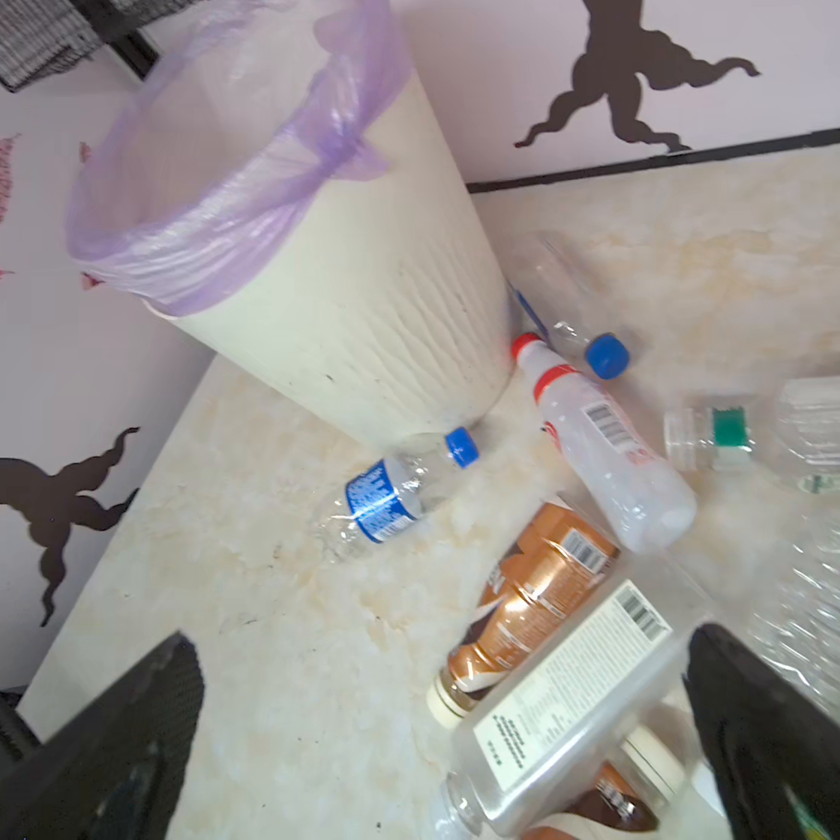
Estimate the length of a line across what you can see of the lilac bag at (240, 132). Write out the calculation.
Real size ≈ 21.8 cm
Endpoints: (79, 263), (391, 11)
Size in the image = √((391 − 79)² + (263 − 11)²) = 401 px
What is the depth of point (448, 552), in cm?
42.4
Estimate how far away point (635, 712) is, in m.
0.282
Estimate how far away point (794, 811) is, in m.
0.075
